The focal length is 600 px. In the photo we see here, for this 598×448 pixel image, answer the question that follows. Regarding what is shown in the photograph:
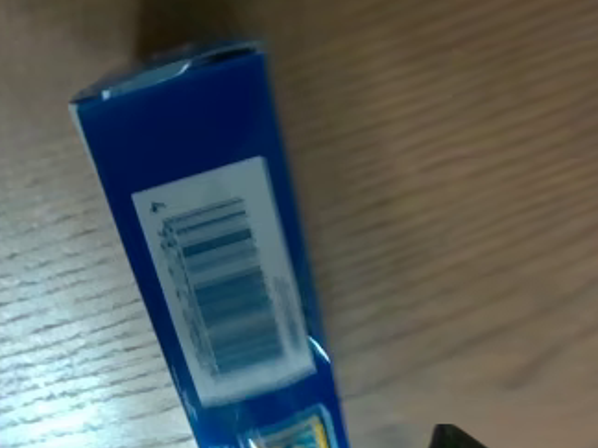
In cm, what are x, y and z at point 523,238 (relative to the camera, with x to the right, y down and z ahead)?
(7.5, 0.5, 21.7)

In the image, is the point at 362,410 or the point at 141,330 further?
the point at 362,410

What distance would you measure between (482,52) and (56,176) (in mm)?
135

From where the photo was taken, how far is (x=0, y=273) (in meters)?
0.176

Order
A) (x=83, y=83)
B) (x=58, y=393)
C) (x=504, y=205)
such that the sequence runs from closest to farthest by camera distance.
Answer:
(x=83, y=83) → (x=58, y=393) → (x=504, y=205)

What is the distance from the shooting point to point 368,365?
0.218 m

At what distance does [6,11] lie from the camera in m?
0.157

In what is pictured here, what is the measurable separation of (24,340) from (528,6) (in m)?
0.188

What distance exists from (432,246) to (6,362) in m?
0.147

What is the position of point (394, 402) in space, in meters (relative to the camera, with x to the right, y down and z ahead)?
(0.034, 0.066, 0.225)

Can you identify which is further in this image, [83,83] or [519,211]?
[519,211]

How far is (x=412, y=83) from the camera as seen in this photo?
0.629 ft

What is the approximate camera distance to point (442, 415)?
23.1 centimetres

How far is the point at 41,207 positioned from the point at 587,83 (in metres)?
0.176

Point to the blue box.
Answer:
(207, 255)

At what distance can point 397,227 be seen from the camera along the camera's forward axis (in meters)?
0.205

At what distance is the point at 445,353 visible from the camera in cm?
22.4

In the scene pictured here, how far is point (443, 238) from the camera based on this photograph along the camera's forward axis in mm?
210
